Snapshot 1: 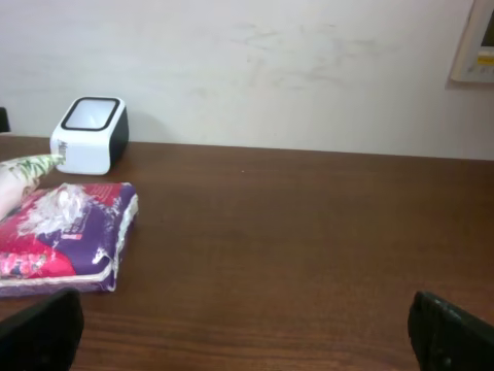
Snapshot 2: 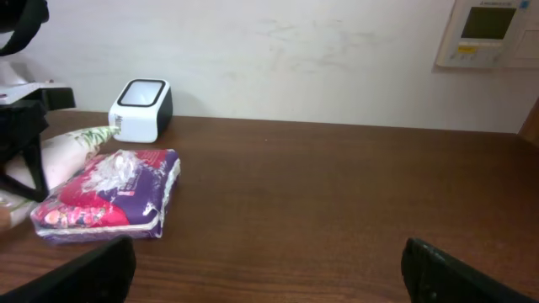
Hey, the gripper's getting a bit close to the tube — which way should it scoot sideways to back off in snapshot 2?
right

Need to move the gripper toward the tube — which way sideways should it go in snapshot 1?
left

